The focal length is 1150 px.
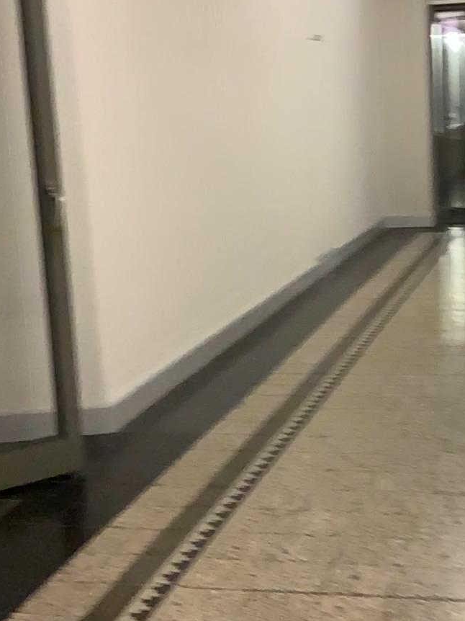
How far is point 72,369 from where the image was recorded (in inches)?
171

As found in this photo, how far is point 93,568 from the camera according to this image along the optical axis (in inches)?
133

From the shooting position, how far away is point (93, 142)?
4.50 meters

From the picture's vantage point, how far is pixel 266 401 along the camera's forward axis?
4.79 m

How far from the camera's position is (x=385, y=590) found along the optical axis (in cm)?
314

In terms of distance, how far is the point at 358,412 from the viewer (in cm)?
459

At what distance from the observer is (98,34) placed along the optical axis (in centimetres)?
451

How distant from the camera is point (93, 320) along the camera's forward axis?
4.45 m
